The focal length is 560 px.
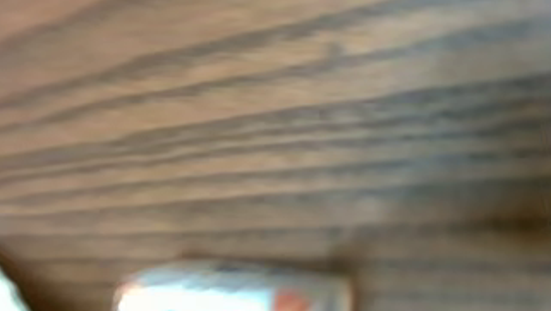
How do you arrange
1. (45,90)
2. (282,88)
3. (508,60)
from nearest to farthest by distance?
(508,60)
(282,88)
(45,90)

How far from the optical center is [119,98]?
0.543 feet

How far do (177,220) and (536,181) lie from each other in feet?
0.312

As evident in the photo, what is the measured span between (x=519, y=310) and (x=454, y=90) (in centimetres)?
5.2

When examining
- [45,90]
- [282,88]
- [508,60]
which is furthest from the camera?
[45,90]

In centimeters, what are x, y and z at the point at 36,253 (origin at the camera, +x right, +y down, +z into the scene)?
(-7.7, 3.2, 18.3)

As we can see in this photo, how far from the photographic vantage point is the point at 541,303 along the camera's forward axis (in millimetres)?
119

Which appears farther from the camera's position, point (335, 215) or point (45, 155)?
point (45, 155)

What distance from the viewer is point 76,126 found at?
0.567 ft

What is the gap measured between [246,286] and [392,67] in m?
0.061

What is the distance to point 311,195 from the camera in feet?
0.464

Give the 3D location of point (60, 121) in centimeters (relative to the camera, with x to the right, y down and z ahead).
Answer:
(-6.5, -1.0, 17.5)

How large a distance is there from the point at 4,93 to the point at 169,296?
10.0cm

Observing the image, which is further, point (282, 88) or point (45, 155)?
point (45, 155)

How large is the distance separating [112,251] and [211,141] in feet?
0.160

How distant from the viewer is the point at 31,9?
0.178 m

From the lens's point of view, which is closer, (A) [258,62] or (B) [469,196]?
(B) [469,196]

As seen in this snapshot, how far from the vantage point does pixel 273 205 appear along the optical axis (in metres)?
0.146

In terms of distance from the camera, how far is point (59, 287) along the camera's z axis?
0.180 meters

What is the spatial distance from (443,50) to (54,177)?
0.404 feet

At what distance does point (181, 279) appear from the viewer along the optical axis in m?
0.138

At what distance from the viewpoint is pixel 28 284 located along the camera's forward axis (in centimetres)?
18.6

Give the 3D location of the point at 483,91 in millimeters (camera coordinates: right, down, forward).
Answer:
(47, -14, 123)
